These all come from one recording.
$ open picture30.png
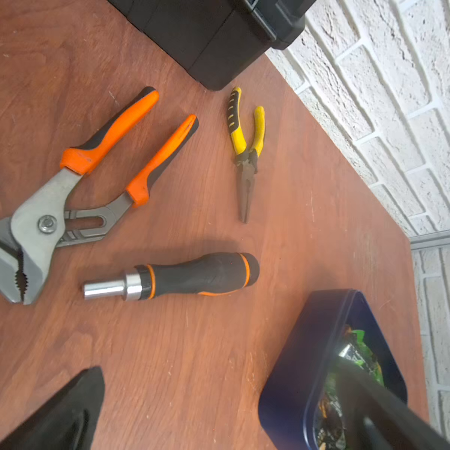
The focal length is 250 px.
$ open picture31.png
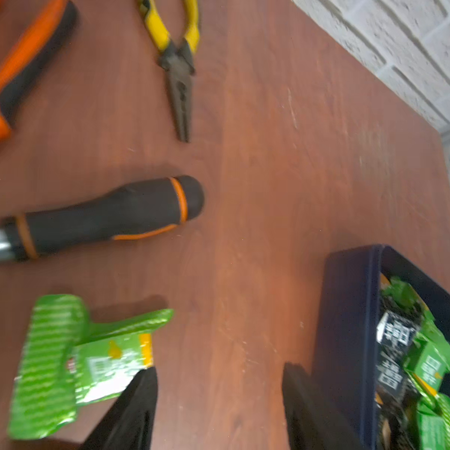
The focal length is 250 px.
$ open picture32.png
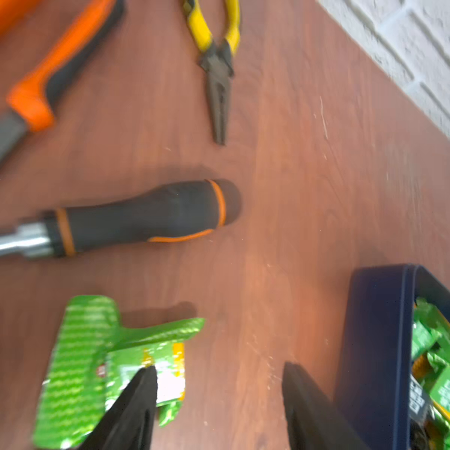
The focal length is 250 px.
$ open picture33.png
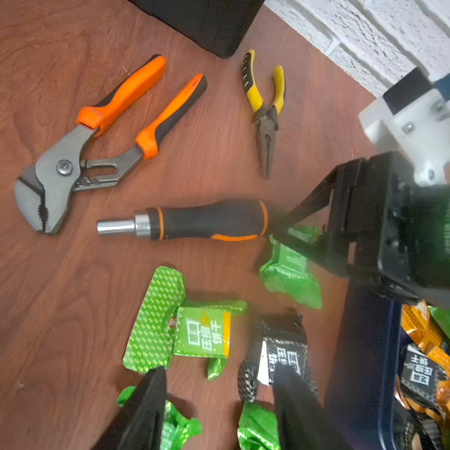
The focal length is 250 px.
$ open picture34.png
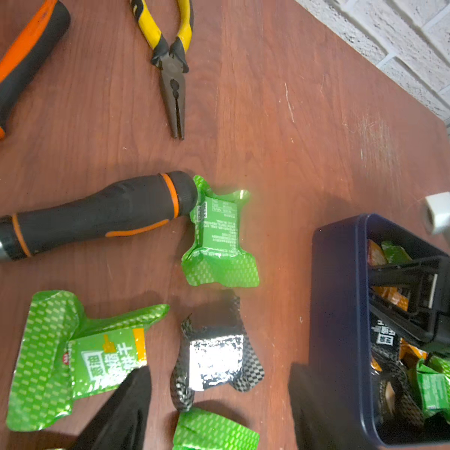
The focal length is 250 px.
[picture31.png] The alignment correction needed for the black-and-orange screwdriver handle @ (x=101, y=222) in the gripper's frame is 7.1 cm left and 2.5 cm up.
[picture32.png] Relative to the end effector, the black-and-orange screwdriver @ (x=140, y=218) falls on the left.
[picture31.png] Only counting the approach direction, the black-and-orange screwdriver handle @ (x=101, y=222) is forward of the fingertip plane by 7.3 cm.
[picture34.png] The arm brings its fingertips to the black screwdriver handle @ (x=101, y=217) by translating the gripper 7.4 cm left, 2.6 cm up and 7.9 cm forward.
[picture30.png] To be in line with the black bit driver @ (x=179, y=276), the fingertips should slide 3.3 cm left.
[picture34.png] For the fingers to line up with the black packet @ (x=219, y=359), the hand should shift 0.2 cm left.
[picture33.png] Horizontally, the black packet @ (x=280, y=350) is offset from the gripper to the right.
